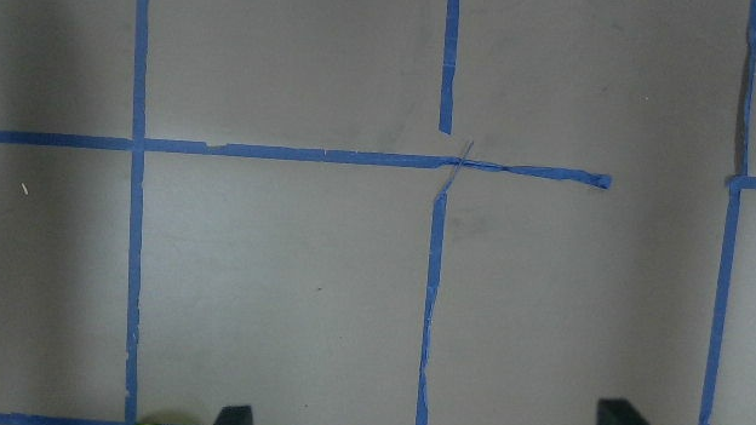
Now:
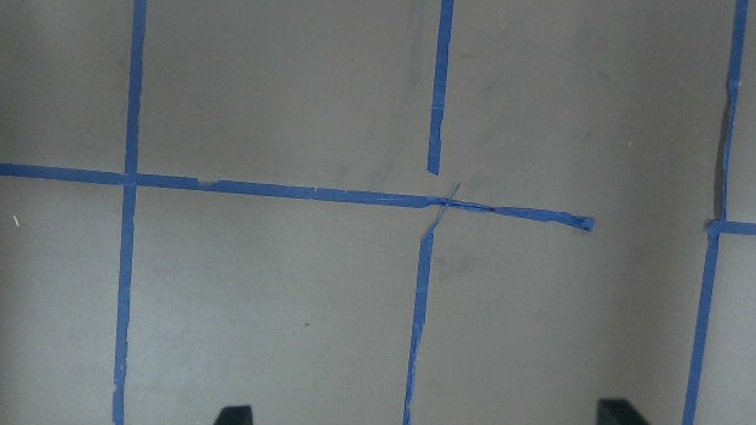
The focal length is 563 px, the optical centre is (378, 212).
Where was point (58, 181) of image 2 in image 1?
[66, 147]
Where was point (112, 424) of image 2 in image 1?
[125, 392]
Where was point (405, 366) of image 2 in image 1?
[419, 330]
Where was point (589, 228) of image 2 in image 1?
[606, 186]
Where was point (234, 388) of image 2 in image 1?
[247, 355]
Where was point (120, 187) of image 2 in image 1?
[128, 152]
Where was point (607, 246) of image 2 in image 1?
[625, 204]
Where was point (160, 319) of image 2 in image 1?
[171, 285]
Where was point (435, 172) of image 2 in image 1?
[447, 131]
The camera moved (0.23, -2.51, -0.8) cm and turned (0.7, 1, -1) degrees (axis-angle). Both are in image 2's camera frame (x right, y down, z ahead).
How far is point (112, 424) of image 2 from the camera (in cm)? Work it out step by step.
Match in image 1: (125, 392)
Lens distortion: small
With the camera's turn undone = (125, 392) rotated by (-0.7, -1, 1) degrees = (109, 397)
Parallax in y = 397 - 424 = -27 px
Pixels from centre = 397 - 212 = 185 px
Depth = (focal length * move down - pixels from centre * move ahead) / parallax = (563 * (-2.51) - 185 * (-0.8)) / (-27) = (-1413.13 - (-148)) / (-27) = -1265.13 / (-27) = 46.9 cm
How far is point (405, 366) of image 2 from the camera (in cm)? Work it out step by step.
Match in image 1: (419, 330)
Lens distortion: small
With the camera's turn undone = (419, 330) rotated by (-0.7, -1, 1) degrees = (407, 338)
Parallax in y = 338 - 366 = -28 px
Pixels from centre = 338 - 212 = 126 px
Depth = (focal length * move down - pixels from centre * move ahead) / parallax = (563 * (-2.51) - 126 * (-0.8)) / (-28) = (-1413.13 - (-100.8)) / (-28) = -1312.33 / (-28) = 46.9 cm
